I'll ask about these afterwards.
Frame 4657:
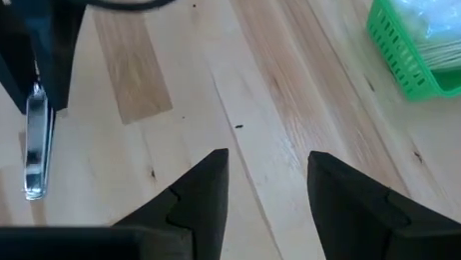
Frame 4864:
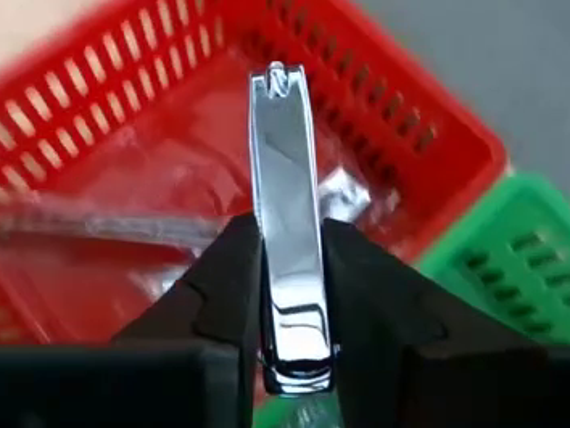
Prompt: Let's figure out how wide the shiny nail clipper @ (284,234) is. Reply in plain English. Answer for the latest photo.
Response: About 11 millimeters, judging by the image.

